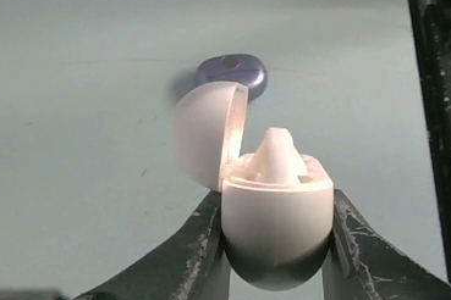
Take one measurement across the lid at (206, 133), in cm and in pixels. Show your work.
Actual span ≈ 1.7 cm
Edge pixels: (174, 128), (241, 139)
Span in the image = sqrt((241 - 174)^2 + (139 - 128)^2) = 68 px
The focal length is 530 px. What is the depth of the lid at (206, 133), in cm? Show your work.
Depth = focal length * actual span / span in the image = 530 * 1.7 / 68 = 13.2 cm
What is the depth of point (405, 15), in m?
0.57
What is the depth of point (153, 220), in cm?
40.3
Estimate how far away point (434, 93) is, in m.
0.52
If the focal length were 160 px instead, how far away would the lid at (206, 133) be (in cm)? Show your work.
Depth = focal length * actual span / span in the image = 160 * 1.7 / 68 = 4.0 cm
